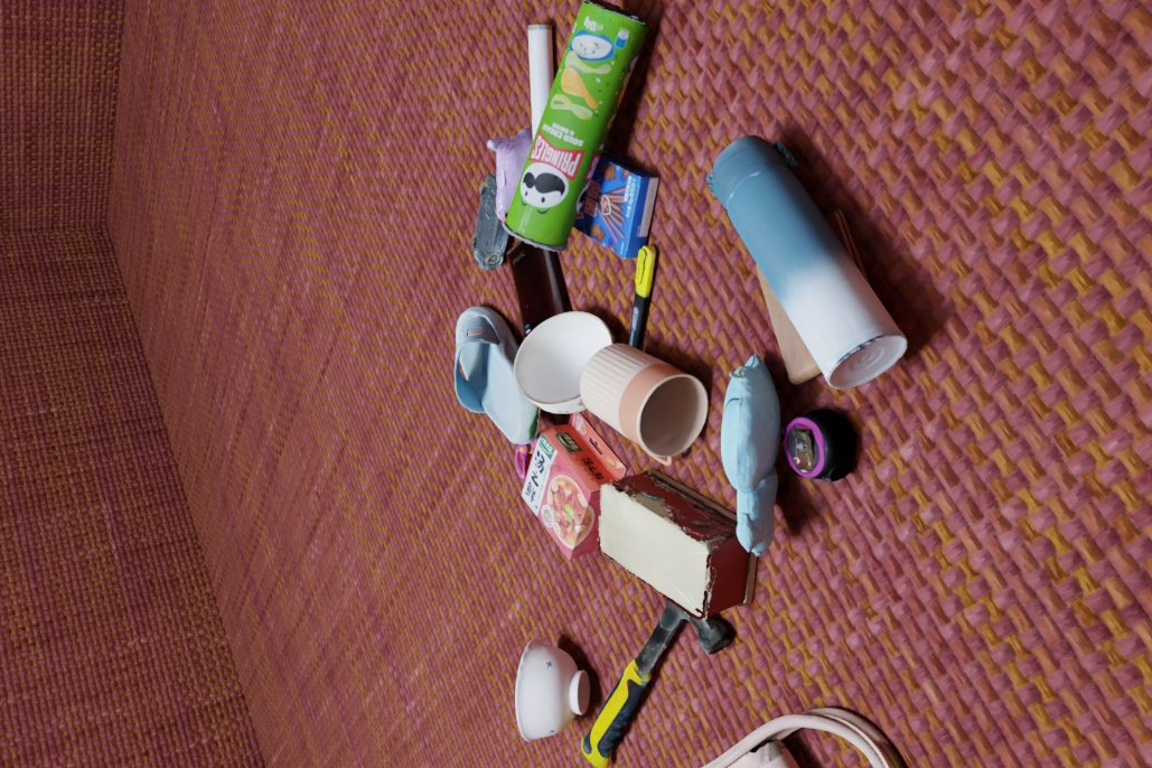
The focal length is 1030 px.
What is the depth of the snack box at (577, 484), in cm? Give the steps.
Opposite edges: (531, 450), (598, 539)
Real size: about 12.6 cm
Size in the image = sqrt((598 - 531)^2 + (539 - 450)^2) = 111 px
Distance = focal length * real size / size in the image = 1030 * 12.6 / 111 = 116.9 cm
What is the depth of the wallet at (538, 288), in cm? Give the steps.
Opposite edges: (520, 241), (540, 323)
Real size: about 9.7 cm
Size in the image = sqrt((540 - 520)^2 + (323 - 241)^2) = 84 px
Distance = focal length * real size / size in the image = 1030 * 9.7 / 84 = 118.9 cm
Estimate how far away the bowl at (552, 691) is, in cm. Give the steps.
Opposite edges: (536, 641), (536, 740)
Real size: about 11.7 cm
Size in the image = 740 - 641 = 99 px
Distance = focal length * real size / size in the image = 1030 * 11.7 / 99 = 121.7 cm
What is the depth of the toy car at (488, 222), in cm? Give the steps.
Opposite edges: (495, 176), (481, 269)
Real size: about 11.1 cm
Size in the image = sqrt((495 - 481)^2 + (269 - 176)^2) = 94 px
Distance = focal length * real size / size in the image = 1030 * 11.1 / 94 = 121.6 cm
